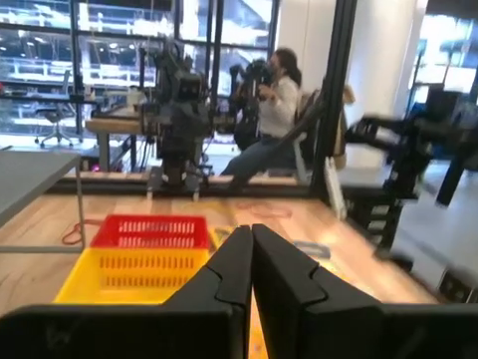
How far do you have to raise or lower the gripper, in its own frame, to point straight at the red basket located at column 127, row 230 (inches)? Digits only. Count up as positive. -7.5
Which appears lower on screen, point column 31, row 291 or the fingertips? point column 31, row 291
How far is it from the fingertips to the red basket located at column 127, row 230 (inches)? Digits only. 17.1
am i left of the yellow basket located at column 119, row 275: no
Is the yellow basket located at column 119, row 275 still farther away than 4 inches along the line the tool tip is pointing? yes
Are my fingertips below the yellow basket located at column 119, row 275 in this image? no
